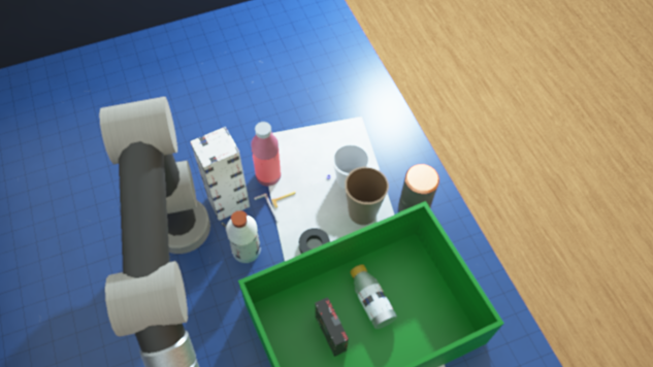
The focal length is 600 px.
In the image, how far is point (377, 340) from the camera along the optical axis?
44.48 inches

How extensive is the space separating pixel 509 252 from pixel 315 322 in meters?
1.04

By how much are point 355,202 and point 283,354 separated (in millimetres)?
313

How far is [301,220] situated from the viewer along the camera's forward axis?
4.129 feet

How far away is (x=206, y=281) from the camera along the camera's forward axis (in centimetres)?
118.6

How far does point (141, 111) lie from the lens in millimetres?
898

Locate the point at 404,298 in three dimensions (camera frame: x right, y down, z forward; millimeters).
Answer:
(151, 222, 1174)

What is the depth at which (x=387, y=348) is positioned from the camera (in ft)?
3.68

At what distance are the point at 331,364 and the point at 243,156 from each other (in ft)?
1.63

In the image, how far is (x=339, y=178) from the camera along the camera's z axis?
1.26m

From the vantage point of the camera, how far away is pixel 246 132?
1373mm

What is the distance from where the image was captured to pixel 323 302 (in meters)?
1.09

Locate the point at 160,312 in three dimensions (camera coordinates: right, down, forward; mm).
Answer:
(-233, 182, 841)

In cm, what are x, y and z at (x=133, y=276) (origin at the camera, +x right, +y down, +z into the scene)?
(-27.5, 13.3, 85.3)

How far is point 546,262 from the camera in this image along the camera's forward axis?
1.97 metres
